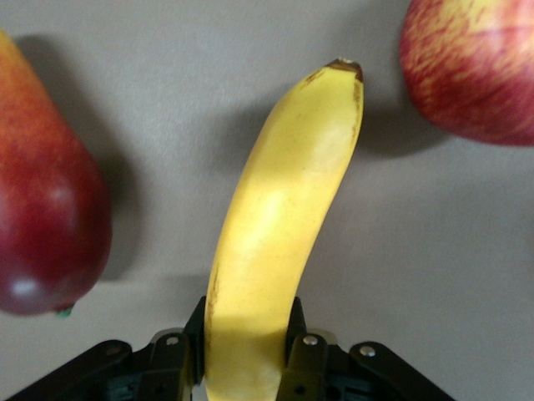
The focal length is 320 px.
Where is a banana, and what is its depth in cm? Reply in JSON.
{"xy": [297, 163], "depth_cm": 11.3}
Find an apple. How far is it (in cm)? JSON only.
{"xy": [465, 54], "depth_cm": 9.7}
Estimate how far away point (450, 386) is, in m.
0.190
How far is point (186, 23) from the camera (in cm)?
14.7
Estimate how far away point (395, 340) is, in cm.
18.3
